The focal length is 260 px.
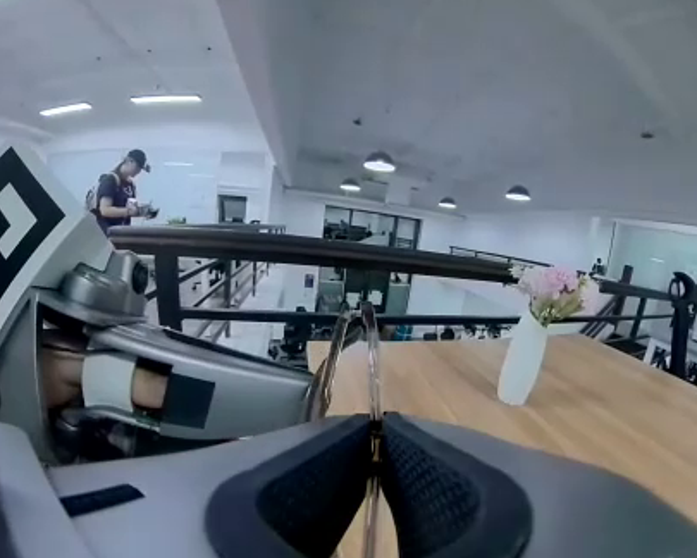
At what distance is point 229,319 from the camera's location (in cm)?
72.6

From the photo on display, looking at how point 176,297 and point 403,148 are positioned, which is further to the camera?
point 403,148

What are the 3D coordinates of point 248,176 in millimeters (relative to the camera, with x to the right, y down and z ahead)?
(-1852, -1868, 4518)

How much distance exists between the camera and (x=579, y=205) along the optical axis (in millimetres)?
3747

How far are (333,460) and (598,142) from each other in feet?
17.75

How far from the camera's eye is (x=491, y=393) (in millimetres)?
471

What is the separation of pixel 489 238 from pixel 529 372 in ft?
21.52

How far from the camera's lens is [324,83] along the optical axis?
3071 millimetres

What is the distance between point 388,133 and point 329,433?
16.864ft

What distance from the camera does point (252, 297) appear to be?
2998 mm

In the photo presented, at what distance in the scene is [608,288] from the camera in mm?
1031

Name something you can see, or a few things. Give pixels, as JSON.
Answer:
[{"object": "glasses", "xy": [372, 362]}]

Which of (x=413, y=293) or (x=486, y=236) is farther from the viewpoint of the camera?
(x=413, y=293)

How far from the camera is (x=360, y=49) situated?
2.37m

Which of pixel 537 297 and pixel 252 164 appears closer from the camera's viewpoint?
pixel 537 297

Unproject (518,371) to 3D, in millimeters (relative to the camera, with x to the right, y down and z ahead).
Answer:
(324, 178, 418)

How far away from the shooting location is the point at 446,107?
3.33 metres

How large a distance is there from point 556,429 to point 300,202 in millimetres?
6427
